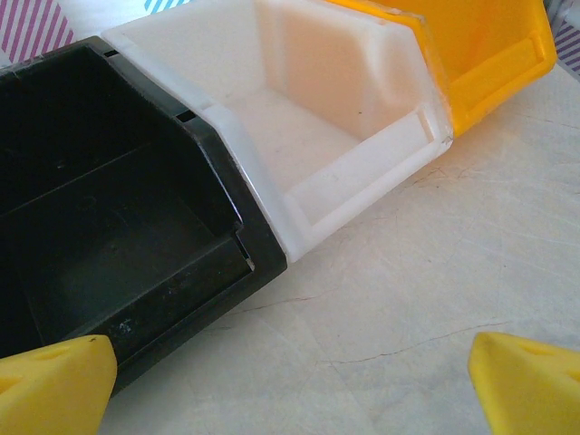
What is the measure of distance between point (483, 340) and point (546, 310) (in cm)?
10.3

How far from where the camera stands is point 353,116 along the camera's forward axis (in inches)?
9.49

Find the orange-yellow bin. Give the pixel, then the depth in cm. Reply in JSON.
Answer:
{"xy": [480, 45], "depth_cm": 27.1}

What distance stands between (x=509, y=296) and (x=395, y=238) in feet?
0.20

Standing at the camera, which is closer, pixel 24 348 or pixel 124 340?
pixel 124 340

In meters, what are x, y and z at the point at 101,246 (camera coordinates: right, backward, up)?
(-0.108, -0.208, -0.016)

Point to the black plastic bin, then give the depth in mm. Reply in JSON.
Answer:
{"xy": [109, 227], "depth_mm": 218}

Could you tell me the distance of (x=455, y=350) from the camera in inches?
6.04

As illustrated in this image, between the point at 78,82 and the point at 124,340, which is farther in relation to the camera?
the point at 78,82

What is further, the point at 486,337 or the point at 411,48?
the point at 411,48

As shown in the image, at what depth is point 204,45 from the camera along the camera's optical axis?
25.1 centimetres

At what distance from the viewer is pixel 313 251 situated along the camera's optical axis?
19.4 cm

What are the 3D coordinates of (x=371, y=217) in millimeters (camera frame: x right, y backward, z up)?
(49, -206, 1)

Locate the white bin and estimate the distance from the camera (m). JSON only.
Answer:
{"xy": [299, 136], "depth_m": 0.261}

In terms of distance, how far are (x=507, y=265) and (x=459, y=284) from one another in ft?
0.09

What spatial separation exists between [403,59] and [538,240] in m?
0.12

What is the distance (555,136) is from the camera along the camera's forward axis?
0.785 feet

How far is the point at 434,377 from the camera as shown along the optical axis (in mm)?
147

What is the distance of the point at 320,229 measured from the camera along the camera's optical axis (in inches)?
6.40

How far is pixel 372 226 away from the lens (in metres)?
0.20
